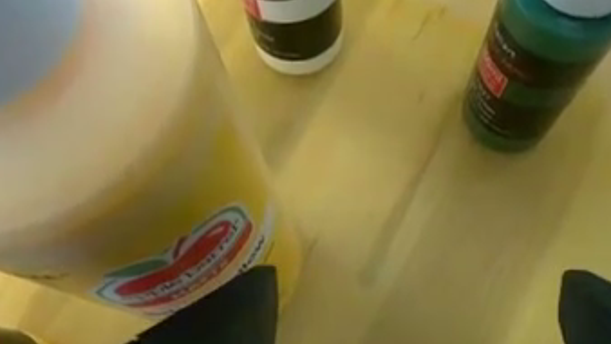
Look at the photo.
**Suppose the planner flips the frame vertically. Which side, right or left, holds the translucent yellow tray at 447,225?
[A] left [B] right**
B

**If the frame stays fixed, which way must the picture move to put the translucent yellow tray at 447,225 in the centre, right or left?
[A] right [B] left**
B

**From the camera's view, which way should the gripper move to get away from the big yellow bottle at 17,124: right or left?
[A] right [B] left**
A

